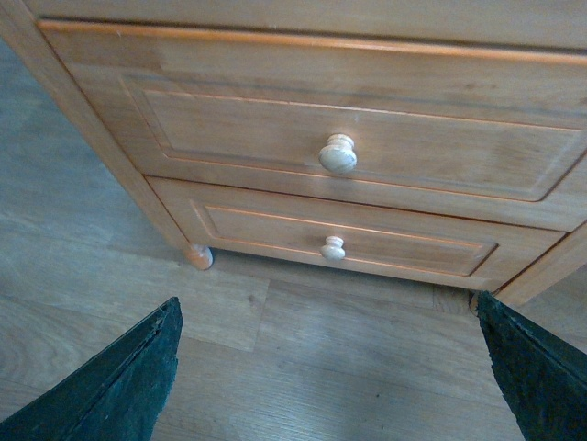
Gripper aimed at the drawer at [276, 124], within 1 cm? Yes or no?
No.
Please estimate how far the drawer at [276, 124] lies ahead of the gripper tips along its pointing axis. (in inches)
Around 6.8 in.
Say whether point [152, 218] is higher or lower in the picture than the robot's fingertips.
Higher.
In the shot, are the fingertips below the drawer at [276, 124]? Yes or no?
Yes.
